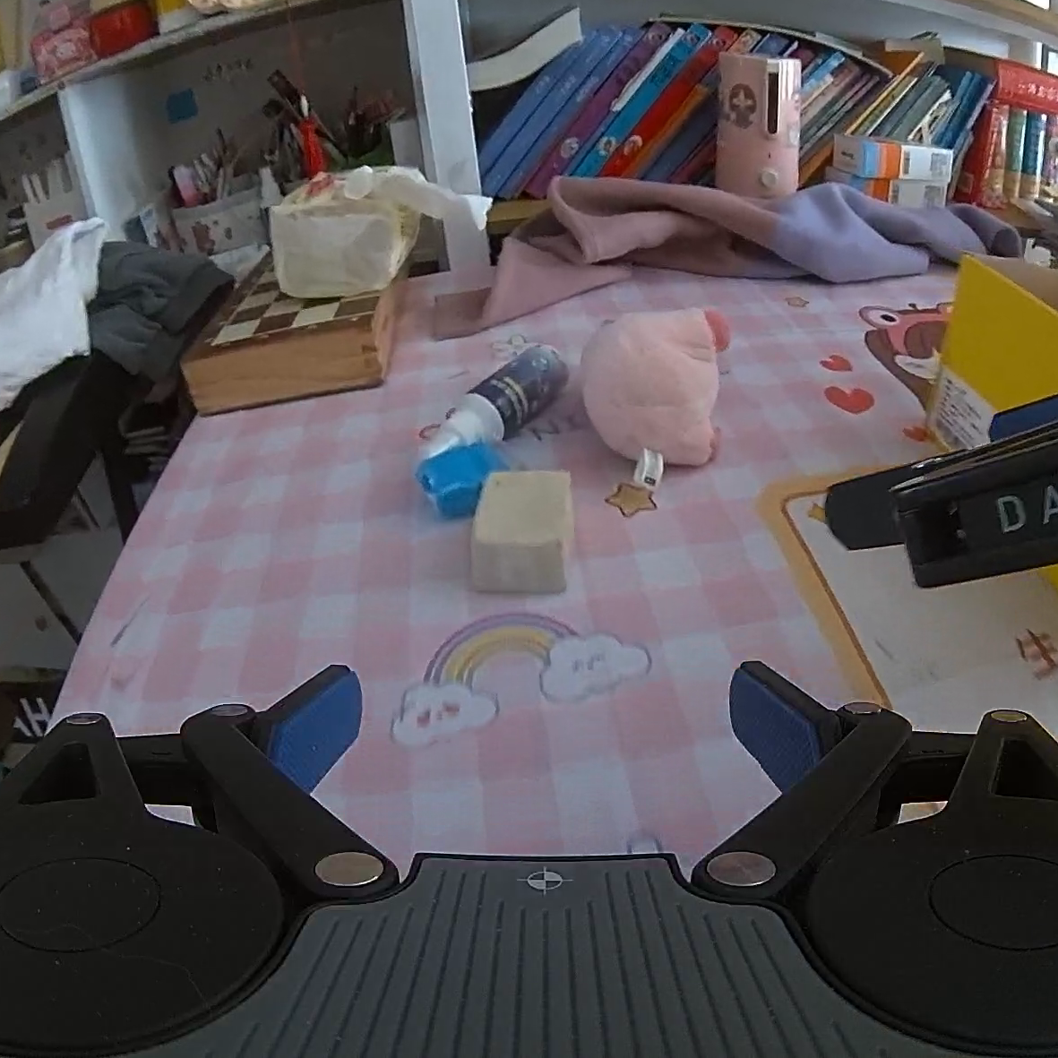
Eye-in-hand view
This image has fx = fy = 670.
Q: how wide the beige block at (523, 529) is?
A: Approx. 4.3 centimetres
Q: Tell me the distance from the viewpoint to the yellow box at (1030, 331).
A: Approx. 26.1 centimetres
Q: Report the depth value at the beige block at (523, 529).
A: Approx. 28.9 centimetres
